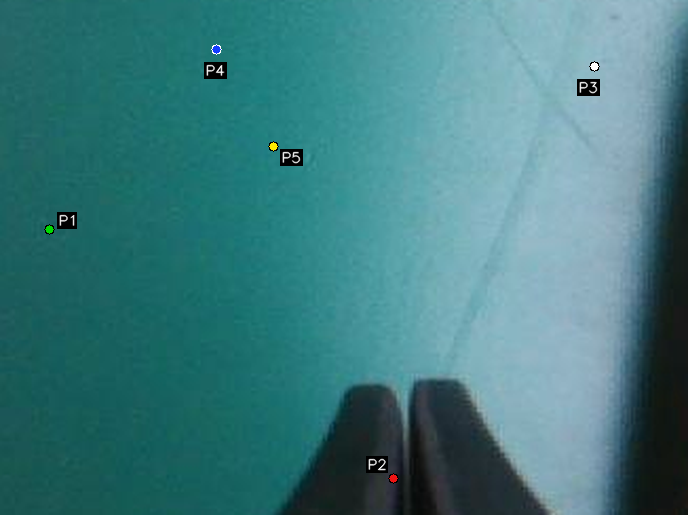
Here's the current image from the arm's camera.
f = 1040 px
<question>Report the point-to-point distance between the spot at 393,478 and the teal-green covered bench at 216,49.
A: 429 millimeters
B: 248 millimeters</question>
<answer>B</answer>
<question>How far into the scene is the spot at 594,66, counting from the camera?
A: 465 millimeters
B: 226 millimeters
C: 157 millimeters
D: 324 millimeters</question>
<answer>D</answer>
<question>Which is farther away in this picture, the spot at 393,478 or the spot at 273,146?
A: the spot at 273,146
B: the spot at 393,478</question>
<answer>A</answer>
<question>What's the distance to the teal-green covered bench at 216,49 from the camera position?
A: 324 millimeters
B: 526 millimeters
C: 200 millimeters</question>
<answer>A</answer>
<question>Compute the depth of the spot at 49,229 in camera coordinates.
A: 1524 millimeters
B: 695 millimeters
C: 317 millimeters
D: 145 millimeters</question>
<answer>C</answer>
